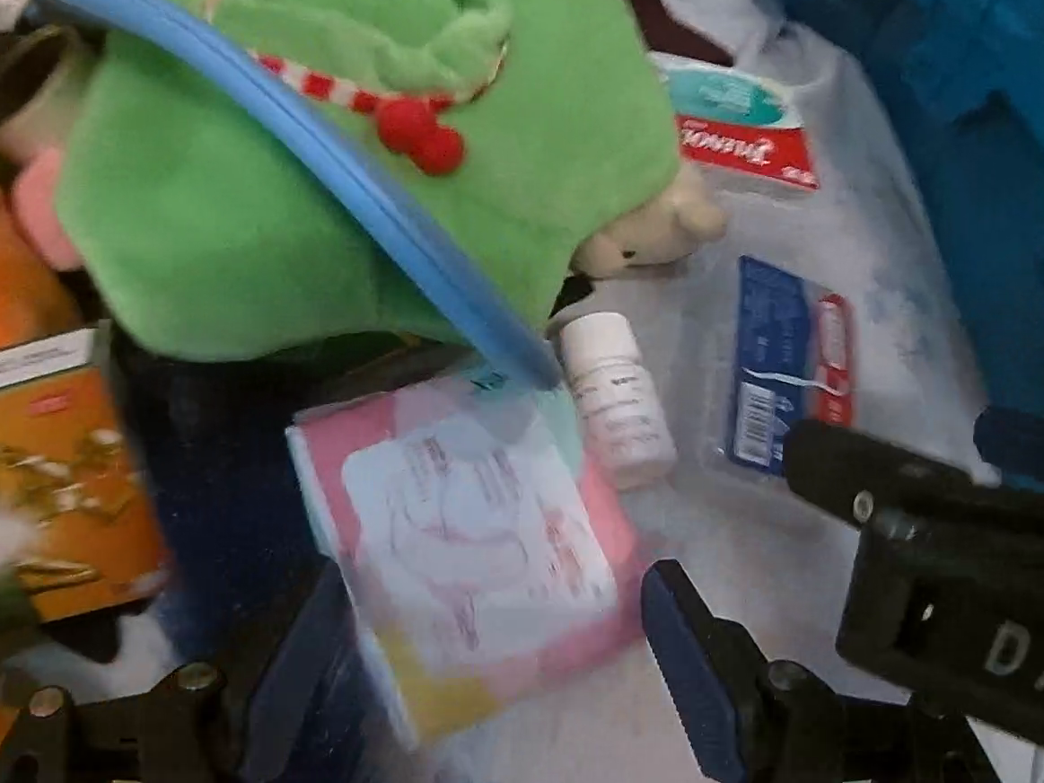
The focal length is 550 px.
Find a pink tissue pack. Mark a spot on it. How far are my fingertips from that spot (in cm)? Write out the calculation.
Where the fingertips would meet: pixel (486, 567), depth ~ 13.1 cm
Pink tissue pack: pixel (480, 539), depth ~ 11.5 cm
Forward = object depth - fingertip depth = 11.5 - 13.1 = -1.6 cm
Right of the fingertips ~ -0.1 cm
Down from the fingertips ~ -1.0 cm
Total distance = sqrt(forward**2 + right**2 + down**2) = sqrt((-1.6)**2 + (-0.1)**2 + (-1.0)**2) = 1.9 cm
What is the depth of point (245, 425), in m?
0.153
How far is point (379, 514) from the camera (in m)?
0.115
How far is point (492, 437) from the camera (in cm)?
12.2
